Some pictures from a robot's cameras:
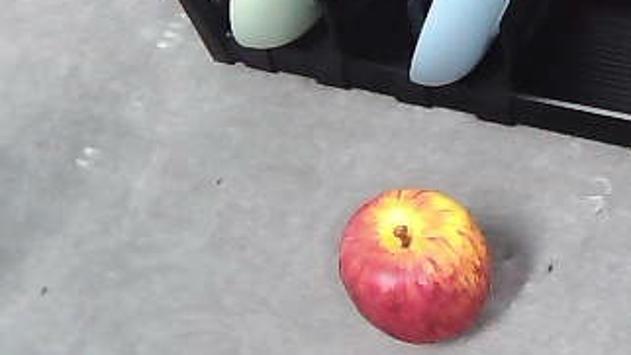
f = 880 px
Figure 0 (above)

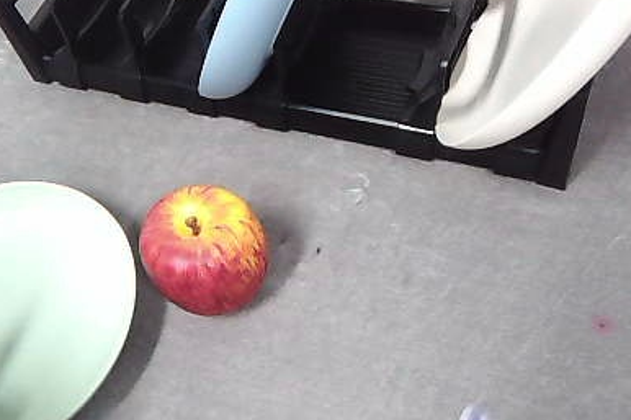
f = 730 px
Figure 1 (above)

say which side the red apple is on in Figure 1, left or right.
left
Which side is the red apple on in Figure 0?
right
